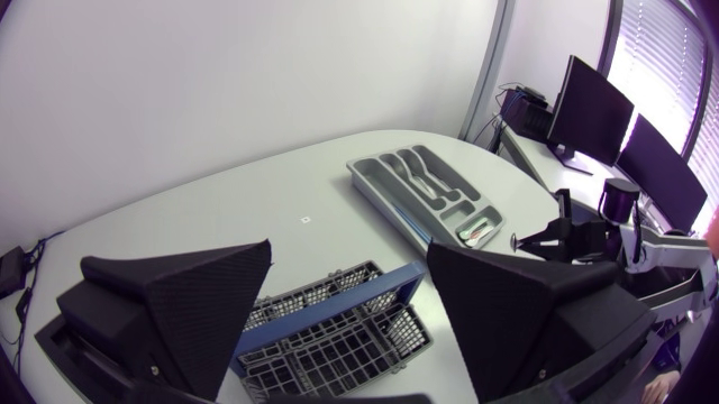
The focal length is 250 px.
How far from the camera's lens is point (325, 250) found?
490 mm

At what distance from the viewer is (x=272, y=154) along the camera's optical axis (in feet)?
2.399

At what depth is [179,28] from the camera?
369 mm

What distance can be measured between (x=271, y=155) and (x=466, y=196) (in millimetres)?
575

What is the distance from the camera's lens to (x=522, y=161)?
1.011m

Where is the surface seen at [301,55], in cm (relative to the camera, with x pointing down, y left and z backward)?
(-33.4, 12.4, -59.9)

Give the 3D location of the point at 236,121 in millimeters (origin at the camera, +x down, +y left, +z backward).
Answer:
(-158, 290, -598)

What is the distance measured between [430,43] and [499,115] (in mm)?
757

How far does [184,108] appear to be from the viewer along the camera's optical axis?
0.486 m

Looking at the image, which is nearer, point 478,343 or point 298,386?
point 478,343

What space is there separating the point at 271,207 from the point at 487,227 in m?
0.537

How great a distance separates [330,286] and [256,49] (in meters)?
0.533

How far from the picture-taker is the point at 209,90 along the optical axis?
504 millimetres

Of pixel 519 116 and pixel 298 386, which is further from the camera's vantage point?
pixel 519 116

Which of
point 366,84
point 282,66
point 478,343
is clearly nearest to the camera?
point 478,343

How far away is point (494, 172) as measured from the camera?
813 mm

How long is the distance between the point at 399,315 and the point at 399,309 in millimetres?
10

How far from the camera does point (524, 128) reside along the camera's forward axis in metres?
1.122

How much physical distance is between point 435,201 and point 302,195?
12.74 inches

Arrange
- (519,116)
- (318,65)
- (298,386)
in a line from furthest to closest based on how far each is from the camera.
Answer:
1. (519,116)
2. (318,65)
3. (298,386)

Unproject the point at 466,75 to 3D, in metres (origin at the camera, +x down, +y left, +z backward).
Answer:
(-0.551, -0.604, -1.125)

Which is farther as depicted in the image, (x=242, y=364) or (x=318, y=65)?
(x=318, y=65)

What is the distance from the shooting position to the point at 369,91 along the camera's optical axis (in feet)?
2.685
